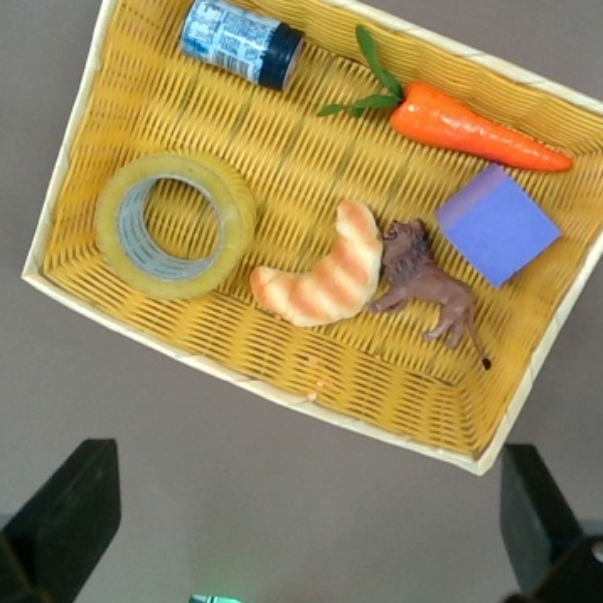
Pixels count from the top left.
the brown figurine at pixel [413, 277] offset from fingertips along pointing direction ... 0.342 m
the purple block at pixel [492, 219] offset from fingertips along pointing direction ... 0.305 m
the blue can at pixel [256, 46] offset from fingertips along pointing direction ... 0.310 m
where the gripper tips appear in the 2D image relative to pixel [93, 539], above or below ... above
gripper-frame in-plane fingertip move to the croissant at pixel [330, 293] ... left: 0.008 m / down: 0.035 m
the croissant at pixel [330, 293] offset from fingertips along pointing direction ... 0.339 m
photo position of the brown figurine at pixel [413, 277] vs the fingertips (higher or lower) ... higher
